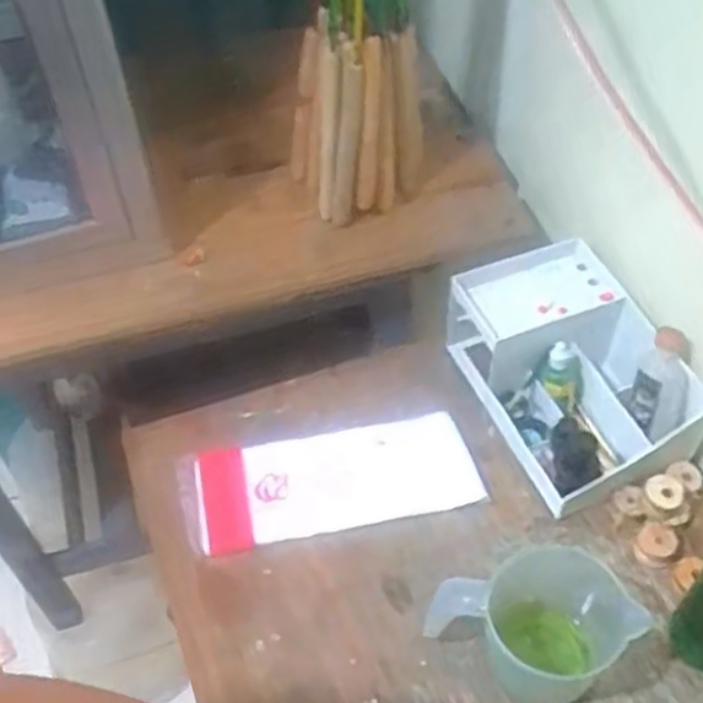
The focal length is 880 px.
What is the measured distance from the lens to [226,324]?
880 mm

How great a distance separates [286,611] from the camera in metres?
0.730

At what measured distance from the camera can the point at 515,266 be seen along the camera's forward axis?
86.1 cm

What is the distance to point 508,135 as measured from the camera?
1031 mm

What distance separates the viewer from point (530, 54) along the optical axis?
38.20 inches

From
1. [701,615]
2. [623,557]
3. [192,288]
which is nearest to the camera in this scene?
[701,615]

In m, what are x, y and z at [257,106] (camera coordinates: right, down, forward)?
(-0.109, -0.284, 1.042)

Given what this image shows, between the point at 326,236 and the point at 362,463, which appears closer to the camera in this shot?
the point at 362,463

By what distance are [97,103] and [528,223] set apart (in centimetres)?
44.9

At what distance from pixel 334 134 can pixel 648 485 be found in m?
0.442

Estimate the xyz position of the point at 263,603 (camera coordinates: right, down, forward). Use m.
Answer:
(-0.075, 0.213, 0.734)

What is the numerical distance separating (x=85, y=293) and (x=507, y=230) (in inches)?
17.05

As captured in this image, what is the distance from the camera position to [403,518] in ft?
2.562

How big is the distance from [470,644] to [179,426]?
34.4 centimetres

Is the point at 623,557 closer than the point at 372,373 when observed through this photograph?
Yes

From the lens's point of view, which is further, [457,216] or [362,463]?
[457,216]

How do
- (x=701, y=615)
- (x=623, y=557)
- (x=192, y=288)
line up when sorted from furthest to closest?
(x=192, y=288), (x=623, y=557), (x=701, y=615)

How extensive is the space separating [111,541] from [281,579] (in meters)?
0.516

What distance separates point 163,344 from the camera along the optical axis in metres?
0.881

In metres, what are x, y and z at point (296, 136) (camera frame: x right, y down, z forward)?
(-0.056, -0.218, 0.912)

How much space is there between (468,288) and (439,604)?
321mm

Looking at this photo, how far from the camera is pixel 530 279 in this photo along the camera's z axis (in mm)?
864

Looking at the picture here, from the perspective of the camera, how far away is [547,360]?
81.9 centimetres
